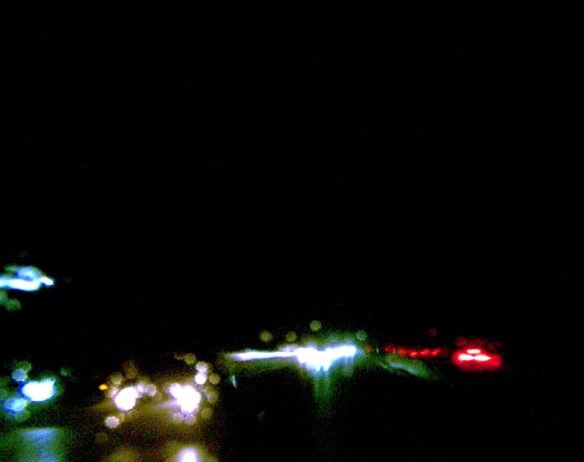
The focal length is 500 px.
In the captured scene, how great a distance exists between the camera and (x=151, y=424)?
29.5 feet

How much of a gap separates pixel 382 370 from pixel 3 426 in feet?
73.5

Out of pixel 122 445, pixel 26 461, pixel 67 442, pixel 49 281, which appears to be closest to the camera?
pixel 26 461

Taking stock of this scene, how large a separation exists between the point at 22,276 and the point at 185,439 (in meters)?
7.00

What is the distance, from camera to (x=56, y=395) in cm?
1169

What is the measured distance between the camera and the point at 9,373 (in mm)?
11733

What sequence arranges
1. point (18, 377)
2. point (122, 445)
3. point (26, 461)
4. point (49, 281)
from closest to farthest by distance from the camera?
1. point (26, 461)
2. point (122, 445)
3. point (18, 377)
4. point (49, 281)

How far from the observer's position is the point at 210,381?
33.5 feet

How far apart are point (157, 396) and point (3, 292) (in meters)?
5.37

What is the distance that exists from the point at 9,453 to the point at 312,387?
1263 centimetres

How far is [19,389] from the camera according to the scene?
11.8 m

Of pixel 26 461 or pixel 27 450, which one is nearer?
pixel 26 461

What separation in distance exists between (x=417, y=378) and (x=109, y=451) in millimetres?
14322

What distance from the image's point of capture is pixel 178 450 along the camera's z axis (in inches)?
339

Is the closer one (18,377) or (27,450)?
(27,450)

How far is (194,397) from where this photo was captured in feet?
30.8

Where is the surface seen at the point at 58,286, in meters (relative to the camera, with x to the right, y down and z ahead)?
(-5.54, 1.38, 12.60)

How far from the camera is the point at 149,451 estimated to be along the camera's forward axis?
873 cm

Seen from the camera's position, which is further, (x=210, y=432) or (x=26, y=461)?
(x=210, y=432)

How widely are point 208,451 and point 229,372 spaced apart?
4.24m

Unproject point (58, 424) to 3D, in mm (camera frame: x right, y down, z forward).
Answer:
(-5614, 4604, 11940)

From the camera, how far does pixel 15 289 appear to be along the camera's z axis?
40.6 feet

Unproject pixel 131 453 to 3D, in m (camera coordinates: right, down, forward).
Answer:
(-2.79, 3.78, 8.34)
